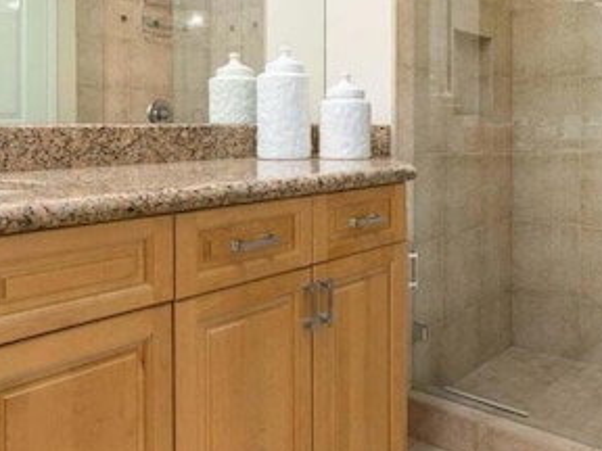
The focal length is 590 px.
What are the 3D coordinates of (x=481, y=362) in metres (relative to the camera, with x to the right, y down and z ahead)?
(0.65, 0.47, 2.15)

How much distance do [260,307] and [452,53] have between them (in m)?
1.26

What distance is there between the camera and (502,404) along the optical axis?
1.91m

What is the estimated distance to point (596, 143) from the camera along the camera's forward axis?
1.95 metres

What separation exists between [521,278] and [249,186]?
1551 millimetres

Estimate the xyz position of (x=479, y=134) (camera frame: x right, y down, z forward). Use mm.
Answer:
(647, -332, 2065)

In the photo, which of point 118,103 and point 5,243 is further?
point 118,103

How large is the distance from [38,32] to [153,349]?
2.81 ft

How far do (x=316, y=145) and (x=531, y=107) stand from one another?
815mm

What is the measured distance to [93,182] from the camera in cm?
109

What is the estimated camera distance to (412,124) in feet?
6.21

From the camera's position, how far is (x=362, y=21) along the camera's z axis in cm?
184

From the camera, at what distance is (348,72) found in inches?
74.1

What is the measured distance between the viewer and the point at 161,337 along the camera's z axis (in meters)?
0.99

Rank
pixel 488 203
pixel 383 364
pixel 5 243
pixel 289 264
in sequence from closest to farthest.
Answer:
pixel 5 243 < pixel 289 264 < pixel 383 364 < pixel 488 203

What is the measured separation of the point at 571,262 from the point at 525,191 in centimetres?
31

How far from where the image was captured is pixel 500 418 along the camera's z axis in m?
1.82

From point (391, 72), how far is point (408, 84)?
0.28ft

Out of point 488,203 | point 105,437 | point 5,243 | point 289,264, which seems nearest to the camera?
point 5,243

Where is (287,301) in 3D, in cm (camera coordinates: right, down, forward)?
(-2, 14, 119)

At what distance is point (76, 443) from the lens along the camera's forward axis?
2.98 ft

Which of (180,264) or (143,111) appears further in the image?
(143,111)

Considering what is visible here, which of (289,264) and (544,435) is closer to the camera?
(289,264)
